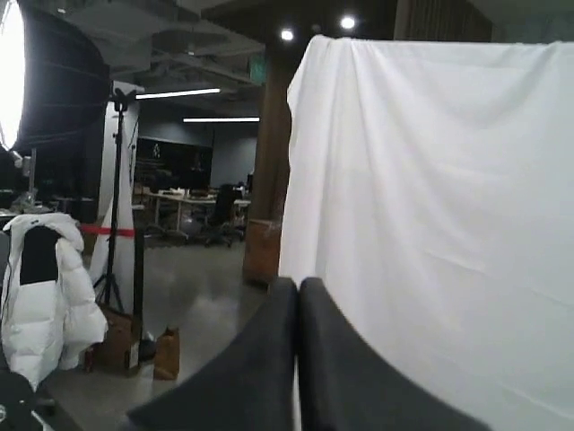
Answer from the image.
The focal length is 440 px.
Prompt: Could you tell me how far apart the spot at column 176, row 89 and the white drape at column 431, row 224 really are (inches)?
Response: 217.5 in

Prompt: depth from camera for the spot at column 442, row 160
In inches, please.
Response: 49.5 in

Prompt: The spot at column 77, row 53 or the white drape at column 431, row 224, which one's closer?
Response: the white drape at column 431, row 224

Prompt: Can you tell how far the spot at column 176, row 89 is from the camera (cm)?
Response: 618.7 cm

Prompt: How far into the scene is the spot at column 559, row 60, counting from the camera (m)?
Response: 1.130 m

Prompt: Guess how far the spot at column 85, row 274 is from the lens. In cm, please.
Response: 214.2 cm

